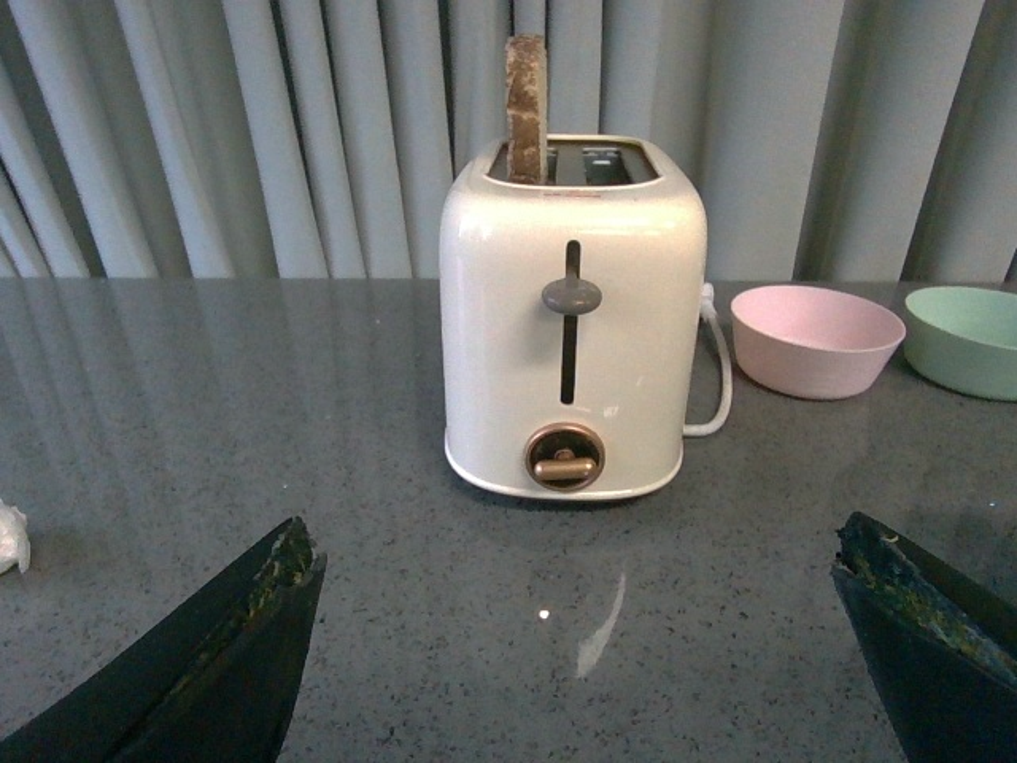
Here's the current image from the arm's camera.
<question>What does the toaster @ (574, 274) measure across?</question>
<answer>~11.9cm</answer>
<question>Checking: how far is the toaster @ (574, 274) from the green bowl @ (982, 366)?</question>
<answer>~33.4cm</answer>
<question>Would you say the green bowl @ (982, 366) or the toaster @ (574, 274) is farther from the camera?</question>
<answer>the green bowl</answer>
